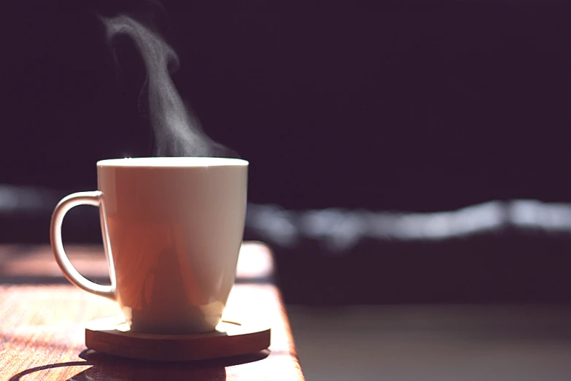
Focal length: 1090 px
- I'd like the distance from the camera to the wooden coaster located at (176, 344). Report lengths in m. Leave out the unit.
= 0.627
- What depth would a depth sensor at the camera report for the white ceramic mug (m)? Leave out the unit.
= 0.629
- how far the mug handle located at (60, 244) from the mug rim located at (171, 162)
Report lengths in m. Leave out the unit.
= 0.084
